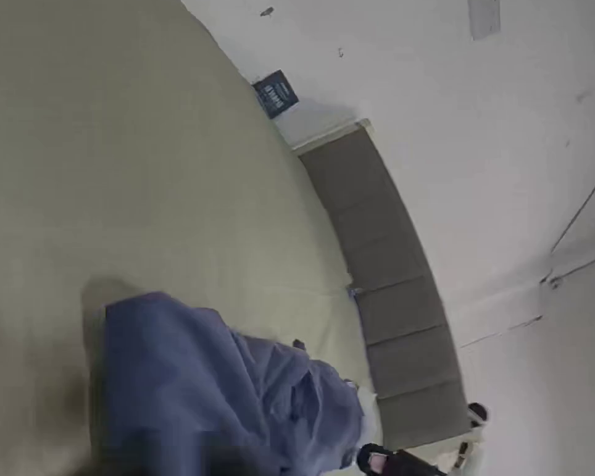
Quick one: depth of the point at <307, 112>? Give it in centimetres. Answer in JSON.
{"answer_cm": 134.8}
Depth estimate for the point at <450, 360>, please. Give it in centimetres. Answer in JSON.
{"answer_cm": 95.9}
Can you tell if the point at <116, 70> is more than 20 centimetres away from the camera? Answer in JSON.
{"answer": true}
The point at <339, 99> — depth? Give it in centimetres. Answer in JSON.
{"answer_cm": 133.5}
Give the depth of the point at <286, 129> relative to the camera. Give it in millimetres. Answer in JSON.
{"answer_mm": 1394}
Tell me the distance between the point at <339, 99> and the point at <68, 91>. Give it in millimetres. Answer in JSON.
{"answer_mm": 1275}
